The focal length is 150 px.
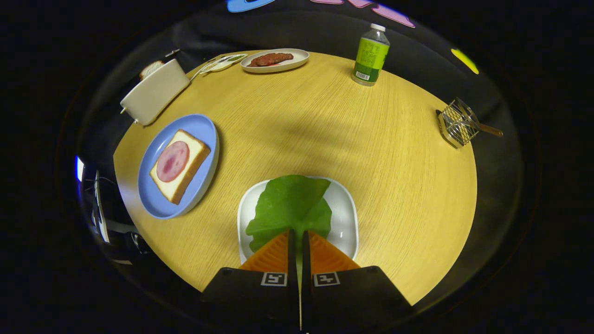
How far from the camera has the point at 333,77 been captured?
289mm

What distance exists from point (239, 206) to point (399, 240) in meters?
0.223

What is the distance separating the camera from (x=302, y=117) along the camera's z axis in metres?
0.241

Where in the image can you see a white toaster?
(153,93)

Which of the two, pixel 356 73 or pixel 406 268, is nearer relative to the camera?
pixel 406 268

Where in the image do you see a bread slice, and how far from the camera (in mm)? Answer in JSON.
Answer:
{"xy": [197, 155], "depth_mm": 191}

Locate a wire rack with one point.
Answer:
(459, 123)

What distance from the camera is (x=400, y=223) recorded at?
0.547 ft

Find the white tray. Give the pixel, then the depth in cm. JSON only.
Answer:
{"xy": [345, 218], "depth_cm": 17.4}

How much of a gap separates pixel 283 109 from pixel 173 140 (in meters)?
0.212

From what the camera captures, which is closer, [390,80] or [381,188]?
[381,188]

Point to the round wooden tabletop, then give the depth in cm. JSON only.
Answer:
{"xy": [371, 153], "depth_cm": 20.9}

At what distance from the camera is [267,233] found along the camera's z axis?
154 mm

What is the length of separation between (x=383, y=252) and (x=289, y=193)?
155mm

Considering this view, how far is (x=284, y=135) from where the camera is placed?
22.9 centimetres

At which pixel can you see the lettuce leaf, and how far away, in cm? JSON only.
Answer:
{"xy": [290, 208], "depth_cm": 16.2}

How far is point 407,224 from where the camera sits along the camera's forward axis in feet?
0.539

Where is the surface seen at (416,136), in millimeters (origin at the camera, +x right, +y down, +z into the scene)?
(216, -79, 217)

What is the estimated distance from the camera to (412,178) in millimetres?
189

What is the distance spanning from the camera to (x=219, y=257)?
164mm

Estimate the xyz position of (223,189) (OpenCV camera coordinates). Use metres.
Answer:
(-0.114, 0.028, 0.202)

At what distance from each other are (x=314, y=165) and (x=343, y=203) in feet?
0.230

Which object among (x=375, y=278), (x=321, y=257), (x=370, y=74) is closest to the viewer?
(x=375, y=278)
